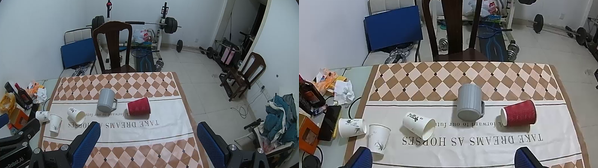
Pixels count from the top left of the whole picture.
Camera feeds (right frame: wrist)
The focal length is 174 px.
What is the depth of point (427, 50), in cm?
168.6
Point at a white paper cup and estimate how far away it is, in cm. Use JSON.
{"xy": [419, 123], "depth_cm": 51.1}
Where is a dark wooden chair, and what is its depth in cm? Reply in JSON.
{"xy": [452, 18], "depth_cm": 109.5}
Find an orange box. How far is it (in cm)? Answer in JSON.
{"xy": [302, 136], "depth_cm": 45.3}
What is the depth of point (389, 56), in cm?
126.3
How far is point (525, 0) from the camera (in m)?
1.637
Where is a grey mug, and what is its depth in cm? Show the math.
Pixel: (470, 102)
Edges: (470, 122), (471, 83)
Span in the image = √((471 − 470)² + (122 − 83)²) = 39 px
Real span ≈ 12.8 cm
Distance = focal length × real span ÷ span in the image = 174 × 12.8 ÷ 39 = 57.1 cm
